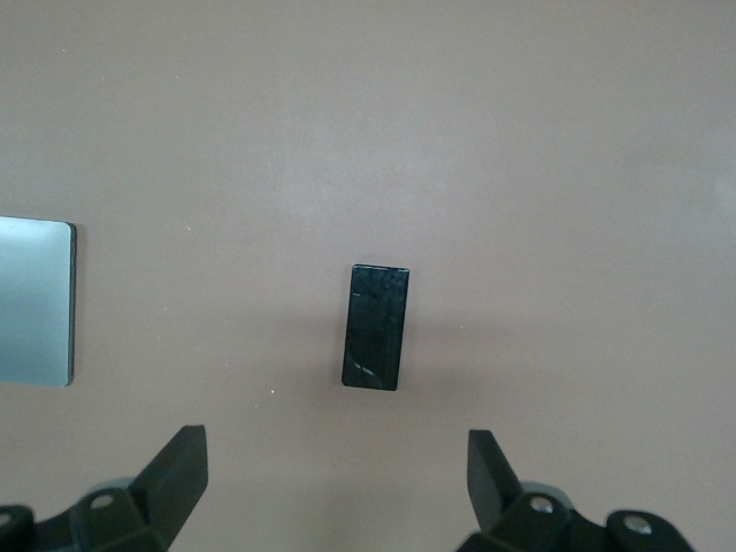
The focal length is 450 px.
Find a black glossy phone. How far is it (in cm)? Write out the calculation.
Pixel: (380, 288)
Opposite edges: (369, 388), (381, 267)
Apparent size = sqrt((381 - 369)**2 + (388 - 267)**2) = 122 px
True size ~ 15.5 cm
Distance from the camera = focal length * true size / apparent size = 450 * 15.5 / 122 = 57.2 cm
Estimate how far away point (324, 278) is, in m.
0.56
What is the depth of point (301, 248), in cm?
56.1
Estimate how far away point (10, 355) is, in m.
0.57
